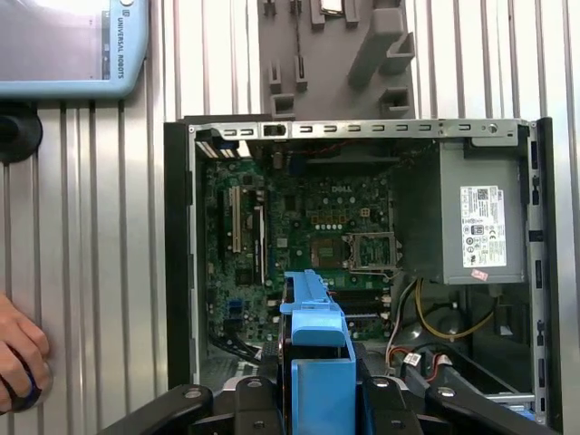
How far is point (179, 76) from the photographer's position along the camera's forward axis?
500 mm

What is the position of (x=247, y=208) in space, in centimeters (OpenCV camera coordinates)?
(-5.2, -1.7, 47.2)

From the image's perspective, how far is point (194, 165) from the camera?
327mm

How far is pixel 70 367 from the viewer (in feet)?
1.602

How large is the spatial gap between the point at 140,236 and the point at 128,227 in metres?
0.022

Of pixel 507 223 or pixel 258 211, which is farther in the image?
pixel 258 211

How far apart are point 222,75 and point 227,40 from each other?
0.168 feet

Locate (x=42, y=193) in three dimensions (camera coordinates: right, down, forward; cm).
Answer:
(-33.9, -3.9, 49.2)

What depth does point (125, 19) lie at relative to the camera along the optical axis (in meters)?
0.465

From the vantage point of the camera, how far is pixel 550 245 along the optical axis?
0.329 m

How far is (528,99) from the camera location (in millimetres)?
511

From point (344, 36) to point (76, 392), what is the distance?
0.614 metres

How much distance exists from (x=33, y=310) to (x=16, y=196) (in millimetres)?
159

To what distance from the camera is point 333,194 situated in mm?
479

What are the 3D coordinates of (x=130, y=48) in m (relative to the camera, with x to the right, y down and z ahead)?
(-0.204, -0.226, 0.464)

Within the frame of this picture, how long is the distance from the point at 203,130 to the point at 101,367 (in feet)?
1.217

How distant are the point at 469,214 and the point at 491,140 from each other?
0.071 meters

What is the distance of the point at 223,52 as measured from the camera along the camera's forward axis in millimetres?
502

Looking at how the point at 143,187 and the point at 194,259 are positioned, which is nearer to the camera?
the point at 194,259

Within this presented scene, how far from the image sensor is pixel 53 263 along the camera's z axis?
49.0 cm

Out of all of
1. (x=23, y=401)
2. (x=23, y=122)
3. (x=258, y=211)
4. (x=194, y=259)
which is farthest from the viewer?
(x=23, y=122)

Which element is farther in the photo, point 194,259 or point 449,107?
point 449,107

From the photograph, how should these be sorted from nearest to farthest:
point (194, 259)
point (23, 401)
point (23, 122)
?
point (194, 259) → point (23, 401) → point (23, 122)
